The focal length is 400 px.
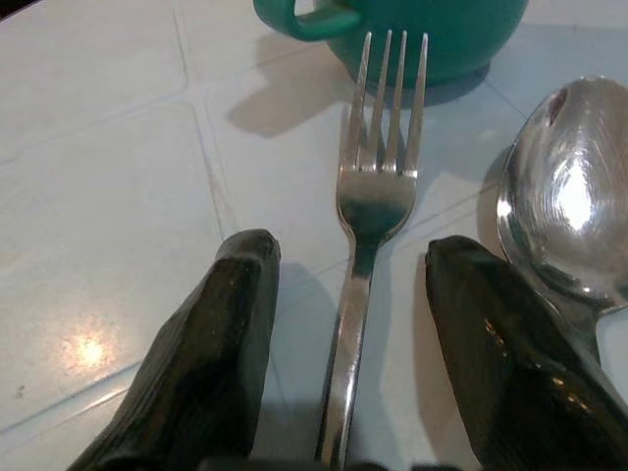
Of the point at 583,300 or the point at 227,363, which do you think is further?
the point at 583,300

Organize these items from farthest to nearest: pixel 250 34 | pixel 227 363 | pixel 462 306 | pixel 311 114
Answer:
pixel 250 34, pixel 311 114, pixel 462 306, pixel 227 363

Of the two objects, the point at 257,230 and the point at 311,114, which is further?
the point at 311,114

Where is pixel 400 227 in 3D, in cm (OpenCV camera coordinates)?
(2.4, -0.1, 11.1)

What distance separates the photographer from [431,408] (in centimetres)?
8.6

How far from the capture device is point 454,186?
0.397 feet

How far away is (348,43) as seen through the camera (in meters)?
0.126

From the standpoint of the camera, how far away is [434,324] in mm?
98

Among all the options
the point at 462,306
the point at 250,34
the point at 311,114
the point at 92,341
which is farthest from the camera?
the point at 250,34

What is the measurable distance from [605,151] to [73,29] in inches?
8.85

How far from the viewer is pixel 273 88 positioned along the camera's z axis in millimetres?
156

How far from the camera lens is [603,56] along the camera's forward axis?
0.147 meters

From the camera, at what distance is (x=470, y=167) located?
0.125 m

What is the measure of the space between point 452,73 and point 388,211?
0.057 m

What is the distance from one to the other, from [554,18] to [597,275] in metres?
0.125

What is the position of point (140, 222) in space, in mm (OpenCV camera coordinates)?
(-54, -2, 124)

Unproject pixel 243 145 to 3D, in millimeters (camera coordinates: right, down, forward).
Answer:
(-25, -29, 140)

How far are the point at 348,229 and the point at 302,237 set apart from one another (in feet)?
0.044

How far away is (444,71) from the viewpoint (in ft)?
0.425

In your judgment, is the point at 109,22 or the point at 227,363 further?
the point at 109,22

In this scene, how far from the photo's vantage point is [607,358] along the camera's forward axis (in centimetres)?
9.0
